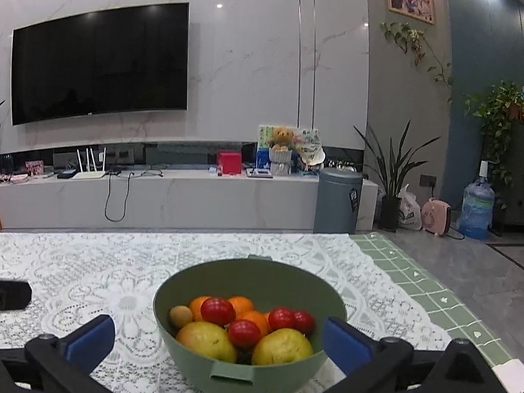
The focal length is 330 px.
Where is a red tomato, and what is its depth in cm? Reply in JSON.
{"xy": [215, 310], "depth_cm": 33.2}
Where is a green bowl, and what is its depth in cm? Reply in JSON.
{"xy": [271, 285], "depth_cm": 40.4}
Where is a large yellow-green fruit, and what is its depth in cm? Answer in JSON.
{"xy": [285, 345], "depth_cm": 28.5}
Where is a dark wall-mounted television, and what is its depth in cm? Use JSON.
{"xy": [112, 60], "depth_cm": 168.0}
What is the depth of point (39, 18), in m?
1.575
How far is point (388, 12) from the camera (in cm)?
163.5
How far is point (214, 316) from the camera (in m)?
0.331
